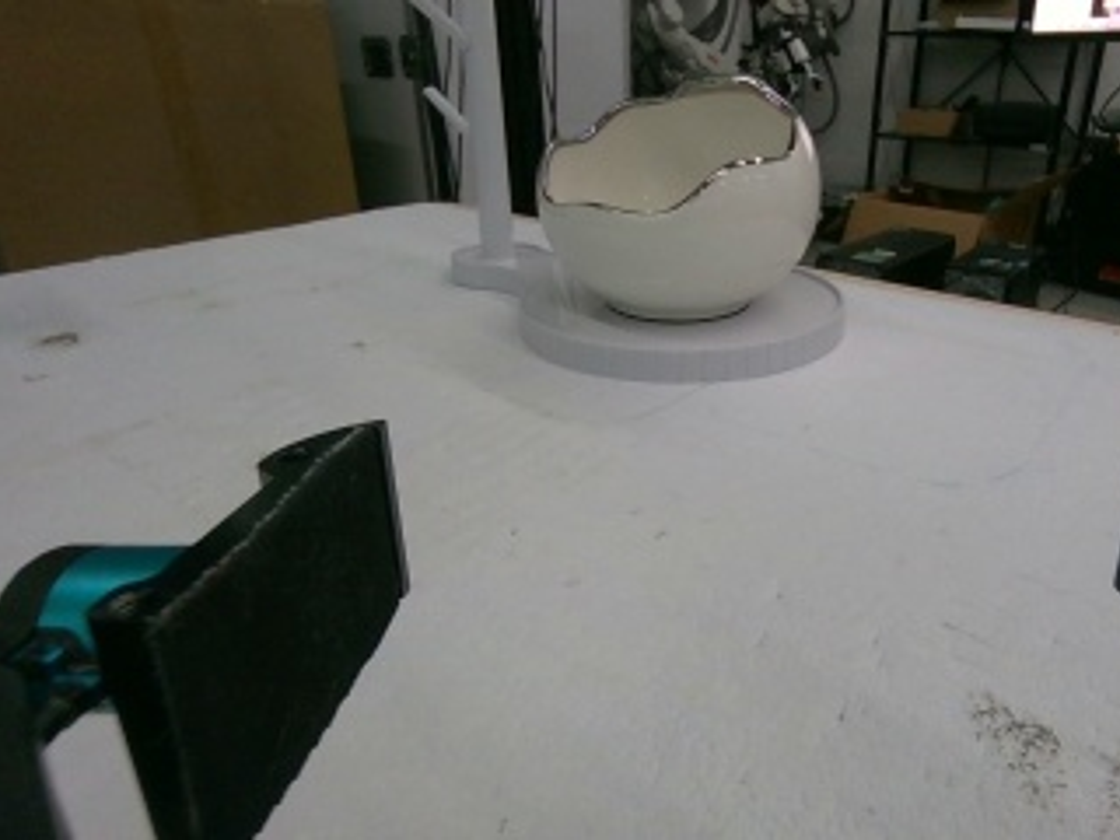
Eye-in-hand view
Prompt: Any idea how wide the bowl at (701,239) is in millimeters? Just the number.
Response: 122

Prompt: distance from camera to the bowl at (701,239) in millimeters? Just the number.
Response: 317

